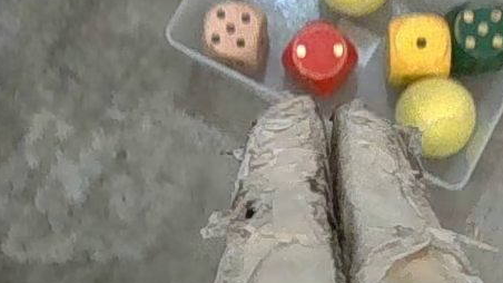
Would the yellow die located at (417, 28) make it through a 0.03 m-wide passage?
No
